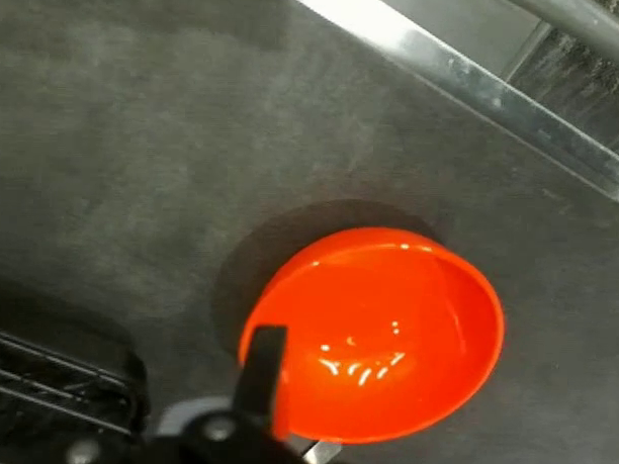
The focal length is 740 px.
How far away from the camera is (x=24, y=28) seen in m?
0.323

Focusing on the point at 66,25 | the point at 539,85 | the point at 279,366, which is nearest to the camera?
the point at 279,366

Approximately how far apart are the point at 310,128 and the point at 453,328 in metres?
0.141

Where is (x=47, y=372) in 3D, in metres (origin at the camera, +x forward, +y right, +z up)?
(0.366, -0.127, -0.069)

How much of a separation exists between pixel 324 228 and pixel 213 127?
8.1 cm

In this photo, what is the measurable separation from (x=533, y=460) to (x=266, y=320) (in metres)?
0.250

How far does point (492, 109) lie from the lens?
378 millimetres

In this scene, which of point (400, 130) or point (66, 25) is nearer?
point (66, 25)

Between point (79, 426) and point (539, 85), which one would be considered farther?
point (539, 85)

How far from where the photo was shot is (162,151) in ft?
1.177

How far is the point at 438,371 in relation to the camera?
42.4 centimetres

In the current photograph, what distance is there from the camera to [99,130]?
35.0 centimetres

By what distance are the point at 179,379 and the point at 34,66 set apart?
192mm

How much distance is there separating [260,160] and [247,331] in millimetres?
89

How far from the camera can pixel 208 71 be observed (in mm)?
341

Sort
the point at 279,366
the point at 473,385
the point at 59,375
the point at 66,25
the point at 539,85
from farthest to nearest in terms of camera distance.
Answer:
the point at 539,85 > the point at 473,385 > the point at 59,375 > the point at 66,25 > the point at 279,366

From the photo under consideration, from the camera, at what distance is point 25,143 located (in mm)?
349

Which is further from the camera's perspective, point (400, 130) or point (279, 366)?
point (400, 130)

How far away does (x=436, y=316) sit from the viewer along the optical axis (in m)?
0.414

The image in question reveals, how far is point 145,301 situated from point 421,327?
15.4 centimetres

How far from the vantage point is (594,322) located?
454 millimetres

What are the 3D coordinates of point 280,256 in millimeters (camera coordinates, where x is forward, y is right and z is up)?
(399, -15, -13)

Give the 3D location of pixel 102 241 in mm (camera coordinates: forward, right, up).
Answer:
(381, -103, -5)
